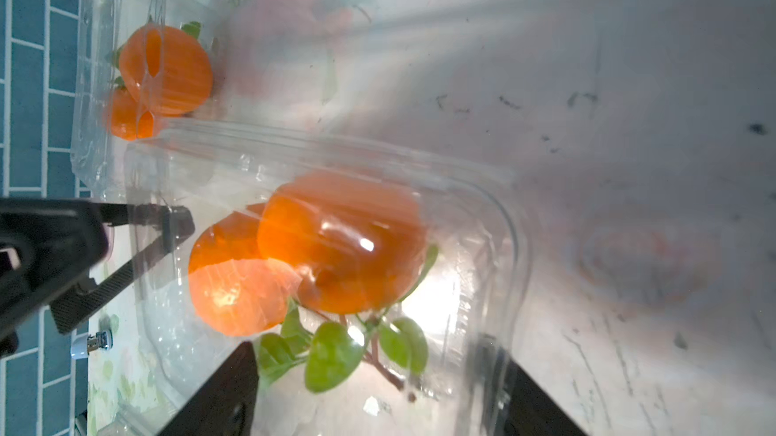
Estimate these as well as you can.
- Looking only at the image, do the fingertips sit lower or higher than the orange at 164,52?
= lower
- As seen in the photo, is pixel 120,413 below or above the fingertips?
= below
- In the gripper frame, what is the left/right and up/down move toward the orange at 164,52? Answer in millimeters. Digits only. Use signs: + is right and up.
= [-150, 69]
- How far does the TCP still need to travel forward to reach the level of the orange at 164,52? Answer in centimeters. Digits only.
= 18.0
